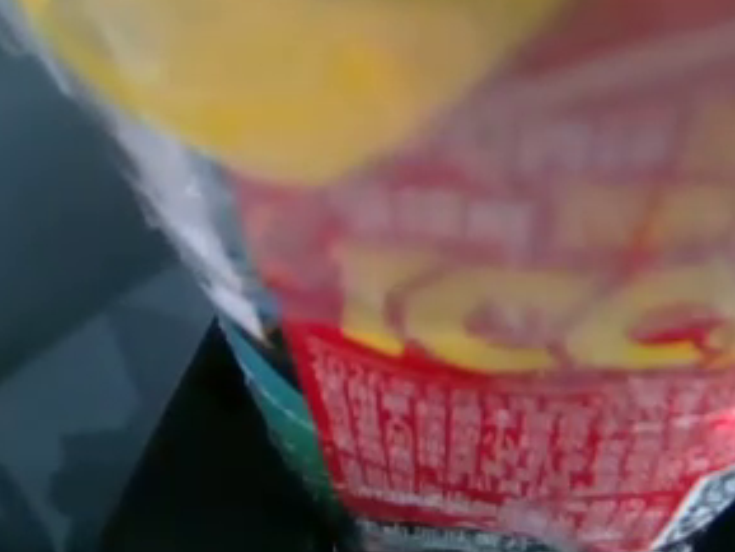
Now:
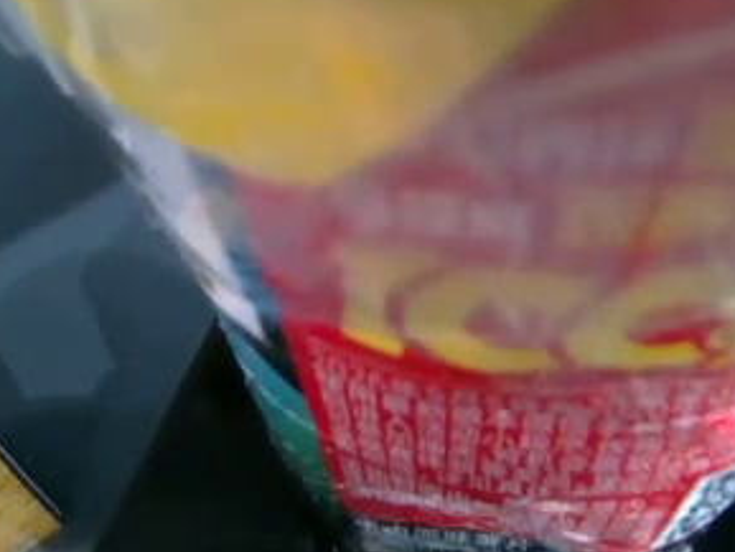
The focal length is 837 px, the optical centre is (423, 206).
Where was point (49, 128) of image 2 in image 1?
[53, 248]
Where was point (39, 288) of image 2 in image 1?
[53, 415]
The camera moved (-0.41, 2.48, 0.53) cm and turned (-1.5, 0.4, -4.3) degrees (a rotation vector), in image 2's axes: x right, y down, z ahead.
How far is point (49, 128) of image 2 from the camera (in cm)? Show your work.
Same point in image 1: (53, 248)
Lens distortion: small
Corrected for the turn = (53, 248) rotated by (1.5, -0.4, 4.3) degrees = (45, 198)
Parallax in y = 198 - 128 = 70 px
Pixels from centre = 198 - 206 = -8 px
Depth = (focal length * move down - pixels from centre * move ahead) / parallax = (837 * 2.48 - (-8) * 0.53) / 70 = (2075.76 - (-4.24)) / 70 = 2080 / 70 = 29.7 cm
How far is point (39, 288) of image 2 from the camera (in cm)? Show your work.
Same point in image 1: (53, 415)
Lens distortion: small
Corrected for the turn = (53, 415) rotated by (1.5, -0.4, 4.3) degrees = (34, 364)
Parallax in y = 364 - 288 = 76 px
Pixels from centre = 364 - 206 = 158 px
Depth = (focal length * move down - pixels from centre * move ahead) / parallax = (837 * 2.48 - 158 * 0.53) / 76 = (2075.76 - 83.74) / 76 = 1992.02 / 76 = 26.2 cm
